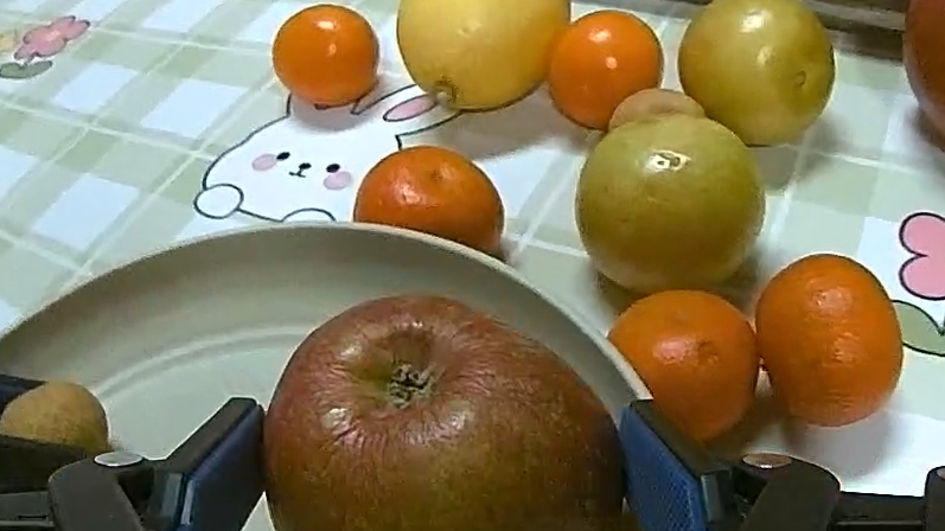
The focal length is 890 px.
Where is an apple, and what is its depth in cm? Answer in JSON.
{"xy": [441, 471], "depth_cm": 11.7}
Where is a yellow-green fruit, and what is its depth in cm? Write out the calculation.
Position in the image: (672, 203)
Edges: (575, 209), (763, 198)
Size in pixels = √((763 − 575)² + (209 − 198)²) = 188 px
True size ≈ 4.8 cm
Distance = focal length × true size ÷ size in pixels = 890 × 4.8 ÷ 188 = 22.7 cm
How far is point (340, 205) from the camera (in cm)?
28.1
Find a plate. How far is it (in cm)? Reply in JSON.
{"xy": [204, 321], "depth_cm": 23.7}
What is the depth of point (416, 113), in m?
0.310
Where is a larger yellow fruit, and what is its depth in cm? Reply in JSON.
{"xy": [481, 16], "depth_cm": 27.4}
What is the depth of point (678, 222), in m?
0.206
